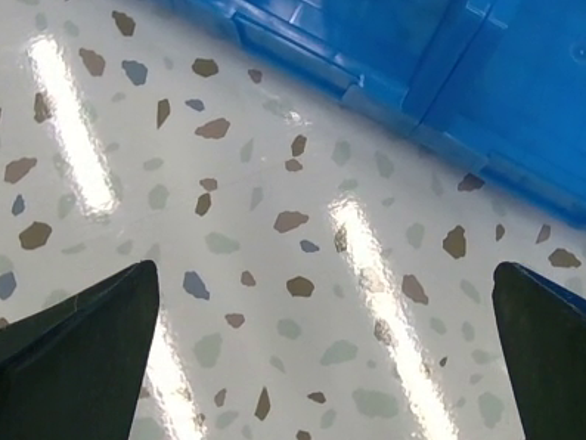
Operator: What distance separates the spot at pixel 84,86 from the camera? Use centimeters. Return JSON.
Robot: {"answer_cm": 35.5}
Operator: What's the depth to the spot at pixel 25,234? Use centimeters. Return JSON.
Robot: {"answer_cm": 34.3}
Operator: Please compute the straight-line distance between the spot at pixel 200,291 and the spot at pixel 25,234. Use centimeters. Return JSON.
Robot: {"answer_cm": 10.6}
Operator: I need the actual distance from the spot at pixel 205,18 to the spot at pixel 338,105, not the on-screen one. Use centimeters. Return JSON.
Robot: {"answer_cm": 9.4}
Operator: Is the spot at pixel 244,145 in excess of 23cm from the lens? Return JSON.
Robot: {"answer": true}
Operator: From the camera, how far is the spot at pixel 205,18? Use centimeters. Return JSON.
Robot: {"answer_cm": 31.8}
